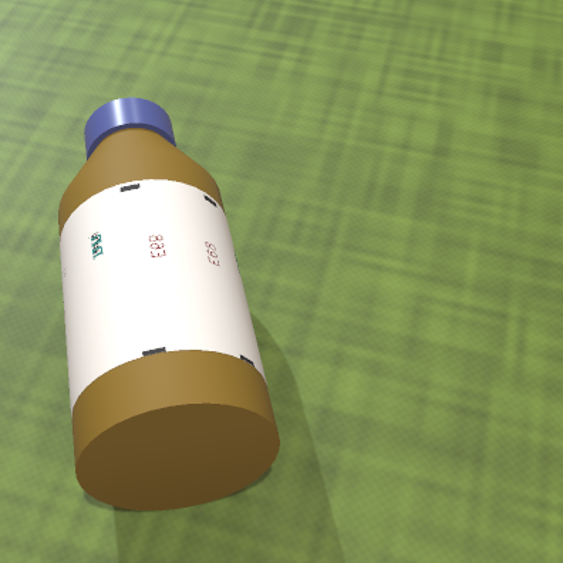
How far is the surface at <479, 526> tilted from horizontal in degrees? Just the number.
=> 0
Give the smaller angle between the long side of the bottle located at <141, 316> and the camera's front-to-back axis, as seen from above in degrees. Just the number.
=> 16
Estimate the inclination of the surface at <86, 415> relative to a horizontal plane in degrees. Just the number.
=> 57
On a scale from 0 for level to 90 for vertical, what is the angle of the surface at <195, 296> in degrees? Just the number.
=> 21
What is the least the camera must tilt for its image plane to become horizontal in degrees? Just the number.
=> 40
